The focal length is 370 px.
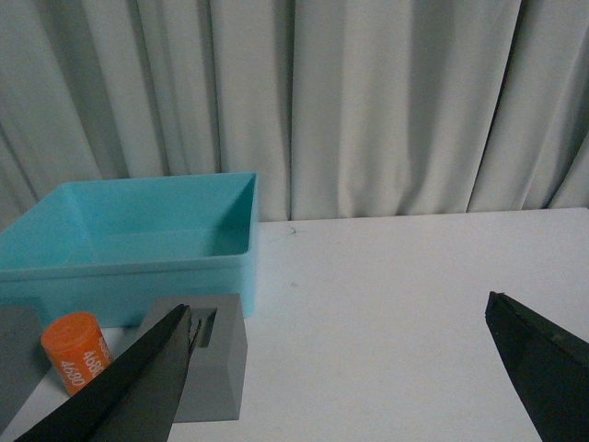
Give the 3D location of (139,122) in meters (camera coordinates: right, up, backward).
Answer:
(-0.236, 0.157, -0.552)

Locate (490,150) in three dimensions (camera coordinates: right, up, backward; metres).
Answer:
(0.319, 0.122, -0.595)

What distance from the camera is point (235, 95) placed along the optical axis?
21.05 inches

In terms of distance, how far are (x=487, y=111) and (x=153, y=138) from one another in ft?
1.69

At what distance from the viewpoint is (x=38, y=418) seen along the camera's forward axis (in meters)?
0.35

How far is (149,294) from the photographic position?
0.42 meters

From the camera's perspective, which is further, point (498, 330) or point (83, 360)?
point (83, 360)

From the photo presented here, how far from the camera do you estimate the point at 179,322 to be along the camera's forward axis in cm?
9.1

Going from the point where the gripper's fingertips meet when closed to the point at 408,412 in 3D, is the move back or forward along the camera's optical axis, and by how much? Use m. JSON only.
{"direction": "forward", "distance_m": 0.248}

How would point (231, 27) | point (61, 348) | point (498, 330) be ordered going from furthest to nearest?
point (231, 27) > point (61, 348) > point (498, 330)

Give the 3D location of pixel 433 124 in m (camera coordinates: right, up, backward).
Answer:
(0.214, 0.156, -0.567)

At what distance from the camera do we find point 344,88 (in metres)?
0.52

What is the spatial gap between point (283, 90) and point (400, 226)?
0.30 metres

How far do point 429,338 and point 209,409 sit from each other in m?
0.26

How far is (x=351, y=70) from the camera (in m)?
0.51

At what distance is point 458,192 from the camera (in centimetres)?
64.1

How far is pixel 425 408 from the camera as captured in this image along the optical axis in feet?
1.16

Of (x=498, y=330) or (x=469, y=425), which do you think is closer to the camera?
(x=498, y=330)

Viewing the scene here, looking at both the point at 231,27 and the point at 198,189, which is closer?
the point at 231,27

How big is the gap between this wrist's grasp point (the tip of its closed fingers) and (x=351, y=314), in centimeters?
37.9

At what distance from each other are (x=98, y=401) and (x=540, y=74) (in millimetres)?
637

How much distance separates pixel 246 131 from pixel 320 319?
0.30 m

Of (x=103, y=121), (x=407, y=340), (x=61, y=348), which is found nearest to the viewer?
(x=61, y=348)

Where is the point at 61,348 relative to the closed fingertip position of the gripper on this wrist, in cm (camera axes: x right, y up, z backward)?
(-21.7, -8.8, -22.5)

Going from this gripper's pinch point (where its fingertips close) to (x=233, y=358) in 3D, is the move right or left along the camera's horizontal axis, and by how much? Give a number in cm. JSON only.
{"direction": "left", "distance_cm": 6.4}

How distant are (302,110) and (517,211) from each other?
441 millimetres

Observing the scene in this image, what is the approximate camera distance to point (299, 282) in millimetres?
519
